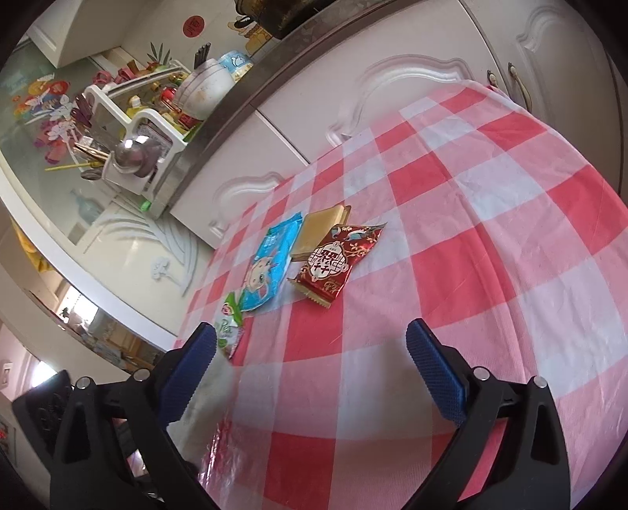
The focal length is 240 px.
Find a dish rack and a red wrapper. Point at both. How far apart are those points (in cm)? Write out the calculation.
Dish rack: pixel (134, 128), depth ≈ 38.6 cm
Red wrapper: pixel (334, 263), depth ≈ 17.8 cm
Difference across the image ≈ 52.2 cm
Depth difference = 38.6 - 17.8 = 20.8 cm
Straight-line distance = √(difference across the image² + depth difference²) = √(52.2² + 20.8²) = 56.2 cm
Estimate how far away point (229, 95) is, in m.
0.322
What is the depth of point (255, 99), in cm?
33.7
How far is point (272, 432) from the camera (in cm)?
13.7
